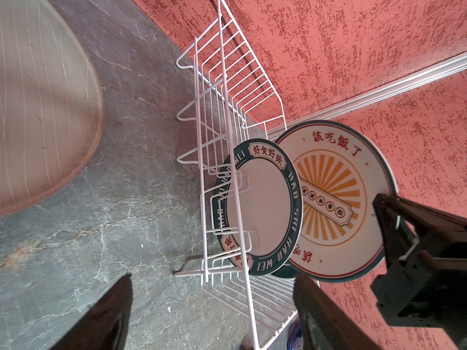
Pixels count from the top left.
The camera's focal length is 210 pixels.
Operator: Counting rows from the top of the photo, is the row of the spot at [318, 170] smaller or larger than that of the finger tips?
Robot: Smaller
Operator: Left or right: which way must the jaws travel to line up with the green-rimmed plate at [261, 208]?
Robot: Right
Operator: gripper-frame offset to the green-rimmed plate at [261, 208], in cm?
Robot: Right: 6.9 cm / down: 9.3 cm / forward: 17.5 cm
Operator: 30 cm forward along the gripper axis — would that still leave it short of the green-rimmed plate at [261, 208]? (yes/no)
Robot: No
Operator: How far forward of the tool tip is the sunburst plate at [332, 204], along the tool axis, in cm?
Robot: 15.9 cm
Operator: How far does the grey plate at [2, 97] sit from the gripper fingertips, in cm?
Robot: 20.4 cm
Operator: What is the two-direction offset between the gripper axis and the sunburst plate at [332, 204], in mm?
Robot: Right: 157 mm / down: 76 mm
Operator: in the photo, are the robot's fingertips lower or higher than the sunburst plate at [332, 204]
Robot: Lower
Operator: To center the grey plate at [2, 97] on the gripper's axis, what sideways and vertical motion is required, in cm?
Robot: Left: 16.4 cm / up: 6.2 cm
